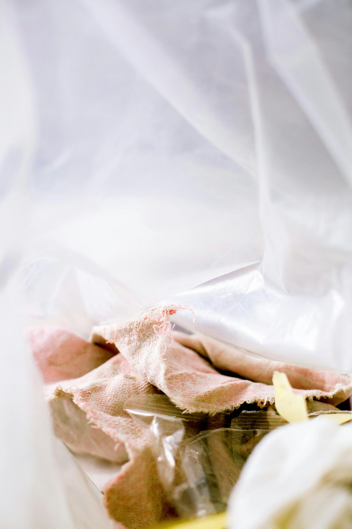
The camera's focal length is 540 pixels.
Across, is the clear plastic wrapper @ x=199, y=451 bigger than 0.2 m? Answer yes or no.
no
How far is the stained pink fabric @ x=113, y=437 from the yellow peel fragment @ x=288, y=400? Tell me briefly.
About 0.120 m, straight-line.
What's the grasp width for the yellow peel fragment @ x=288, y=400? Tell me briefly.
Roughly 0.018 m.
